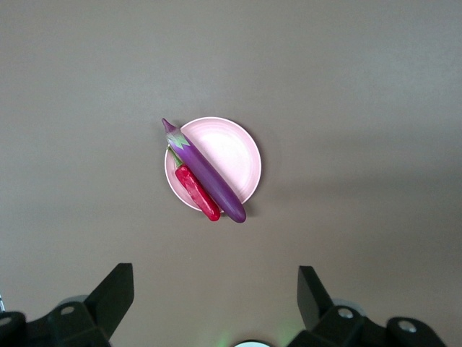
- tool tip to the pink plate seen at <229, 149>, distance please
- 43.1 centimetres
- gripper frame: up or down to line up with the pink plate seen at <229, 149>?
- up
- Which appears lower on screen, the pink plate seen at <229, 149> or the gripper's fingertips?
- the gripper's fingertips
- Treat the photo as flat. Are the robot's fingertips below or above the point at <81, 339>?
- above
